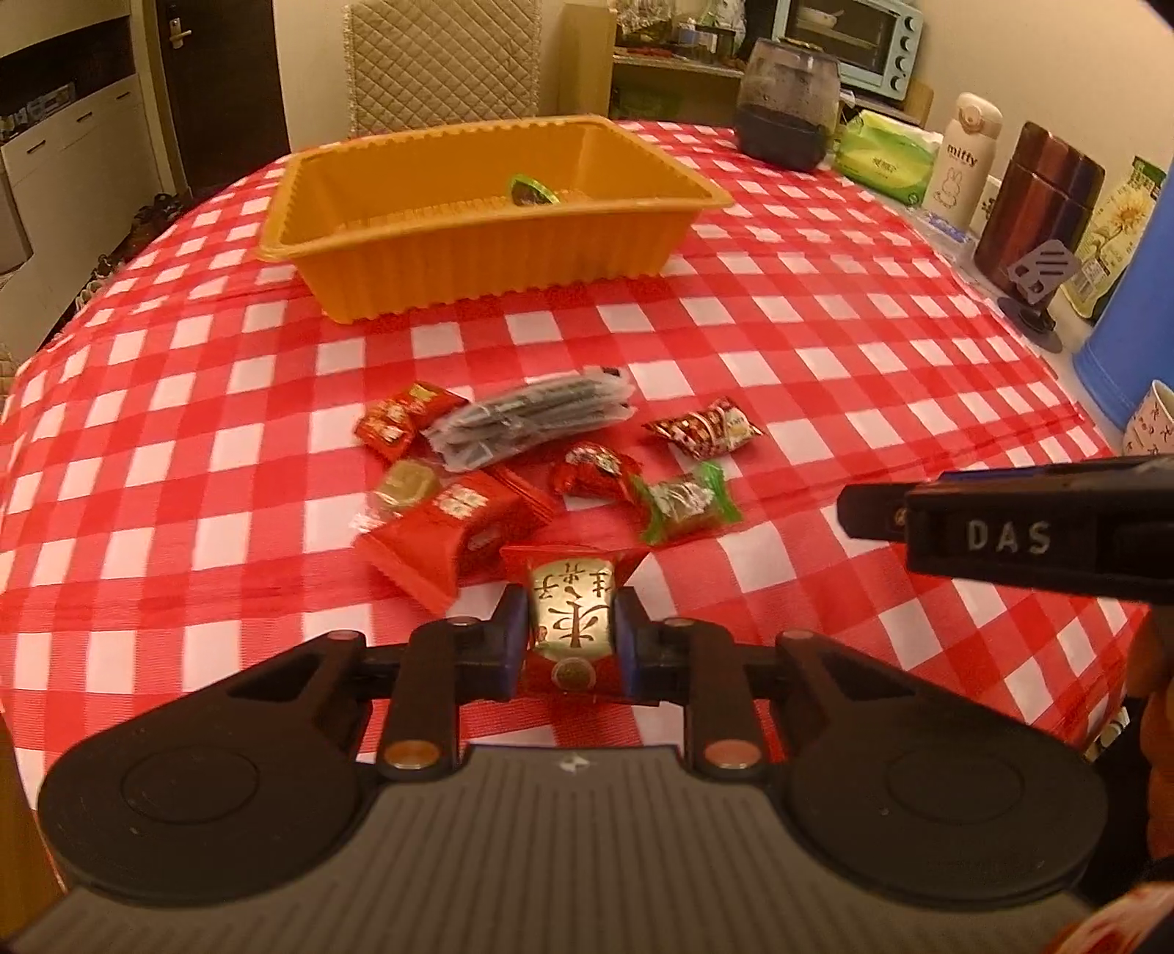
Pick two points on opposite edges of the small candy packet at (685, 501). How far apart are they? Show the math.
Real span ≈ 2.4 cm
Opposite edges: (680, 475), (692, 532)
Span in pixels = √((692 − 680)² + (532 − 475)²) = 58 px
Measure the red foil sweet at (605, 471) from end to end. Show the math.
Real span ≈ 3.2 cm
Opposite edges: (555, 464), (633, 475)
Span in pixels = √((633 − 555)² + (475 − 464)²) = 79 px
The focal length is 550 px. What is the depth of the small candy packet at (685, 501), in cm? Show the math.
Distance = focal length × real span / span in pixels = 550 × 2.4 / 58 = 22.8 cm
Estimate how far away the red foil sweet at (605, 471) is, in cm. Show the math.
Distance = focal length × real span / span in pixels = 550 × 3.2 / 79 = 22.3 cm
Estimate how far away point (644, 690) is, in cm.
9.6
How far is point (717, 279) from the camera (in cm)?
35.6
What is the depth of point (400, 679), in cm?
7.8
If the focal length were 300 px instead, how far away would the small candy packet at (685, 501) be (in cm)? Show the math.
Distance = focal length × real span / span in pixels = 300 × 2.4 / 58 = 12.4 cm
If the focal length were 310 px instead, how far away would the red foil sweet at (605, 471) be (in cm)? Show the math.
Distance = focal length × real span / span in pixels = 310 × 3.2 / 79 = 12.6 cm
